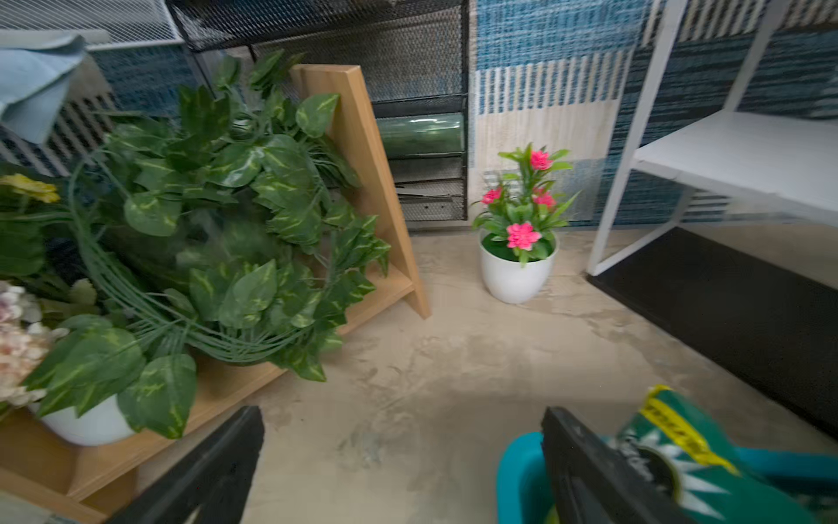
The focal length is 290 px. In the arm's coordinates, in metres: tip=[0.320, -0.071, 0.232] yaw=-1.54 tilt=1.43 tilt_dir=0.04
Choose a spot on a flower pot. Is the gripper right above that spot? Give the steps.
Flower pot: at (513, 282)
Where the gripper would land: below the image
Gap right in the image ≈ 0.123 m
Gap up in the image ≈ 0.245 m
Image right, in the arm's axes = (cos(yaw), sin(yaw)) = (cos(-1.54), sin(-1.54)) = (0.031, -1.000)
Image up, in the arm's axes = (-sin(yaw), cos(yaw)) = (1.000, 0.031)
Move = gap right × image right + gap up × image up = 0.123 × (0.031, -1.000) + 0.245 × (1.000, 0.031) = (0.249, -0.115) m
Target = tip + move = (0.320, -0.071) + (0.249, -0.115) = (0.569, -0.186) m
Length of the move = √(0.249² + (-0.115)²) = 0.274 m
Lined up (within 0.02 m)? 0.274 ≥ 0.02, so no
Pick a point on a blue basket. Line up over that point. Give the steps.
Blue basket: at (525, 499)
Where the gripper would land: below the image
Gap right in the image ≈ 0.055 m
Gap up in the image ≈ 0.014 m
Image right, in the arm's axes = (cos(yaw), sin(yaw)) = (cos(-1.54), sin(-1.54)) = (0.031, -1.000)
Image up, in the arm's axes = (-sin(yaw), cos(yaw)) = (1.000, 0.031)
Move = gap right × image right + gap up × image up = 0.055 × (0.031, -1.000) + 0.014 × (1.000, 0.031) = (0.016, -0.055) m
Target = tip + move = (0.320, -0.071) + (0.016, -0.055) = (0.336, -0.126) m
Length of the move = √(0.016² + (-0.055)²) = 0.057 m
Lined up before moving (within 0.02 m)? 0.057 ≥ 0.02, so no
